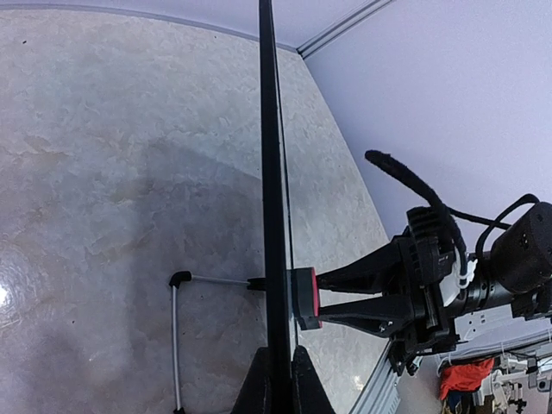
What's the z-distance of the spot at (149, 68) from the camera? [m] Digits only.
0.36

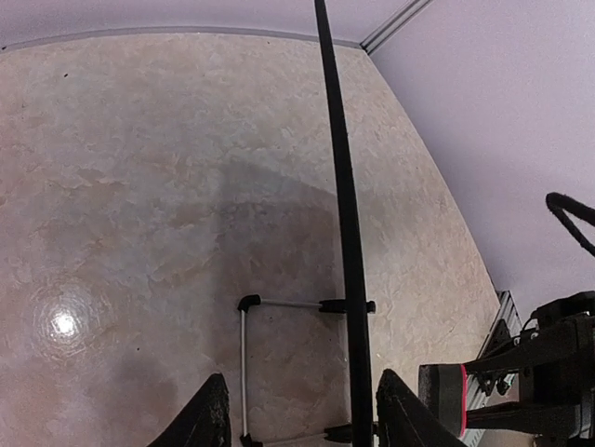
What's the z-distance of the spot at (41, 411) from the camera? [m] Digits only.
0.18

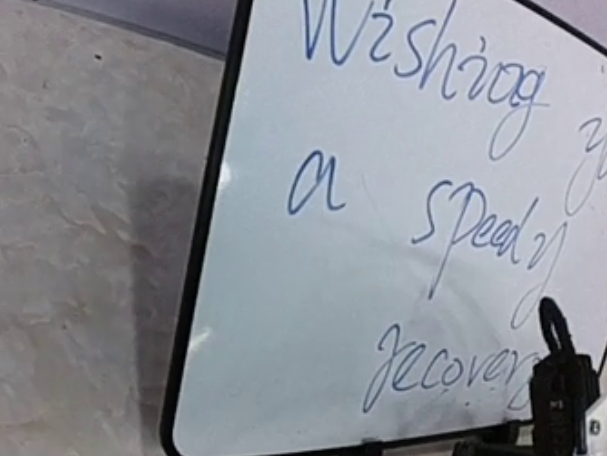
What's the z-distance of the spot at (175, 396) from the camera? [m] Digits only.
0.30

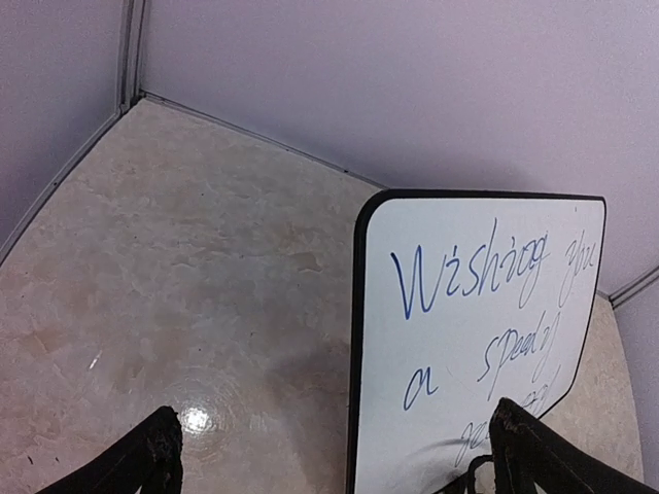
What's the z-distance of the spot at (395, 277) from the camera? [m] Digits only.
0.22

